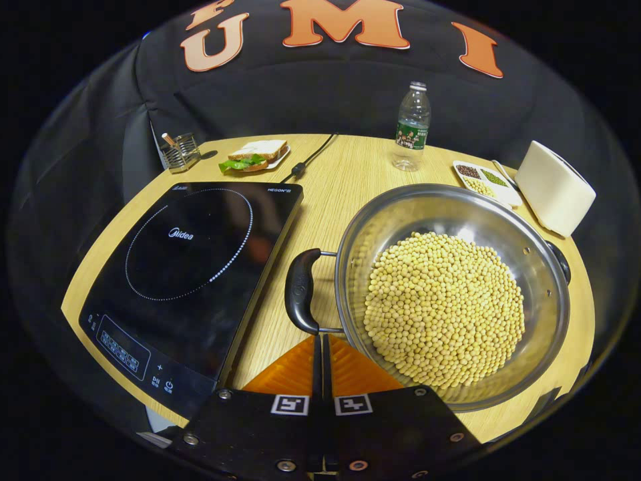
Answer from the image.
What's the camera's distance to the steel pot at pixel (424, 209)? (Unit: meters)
~0.252 m.
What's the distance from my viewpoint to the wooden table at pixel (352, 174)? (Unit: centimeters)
~40.9 cm.
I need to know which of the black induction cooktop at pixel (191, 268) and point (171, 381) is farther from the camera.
The black induction cooktop at pixel (191, 268).
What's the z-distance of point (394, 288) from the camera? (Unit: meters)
~0.216 m.
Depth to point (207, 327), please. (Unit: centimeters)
~15.5 cm.
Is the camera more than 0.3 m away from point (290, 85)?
Yes.
